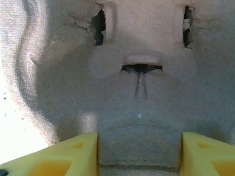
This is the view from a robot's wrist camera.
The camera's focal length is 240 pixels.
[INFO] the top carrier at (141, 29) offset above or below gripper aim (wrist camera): Up: 3 cm.
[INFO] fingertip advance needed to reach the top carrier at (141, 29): 5 cm.
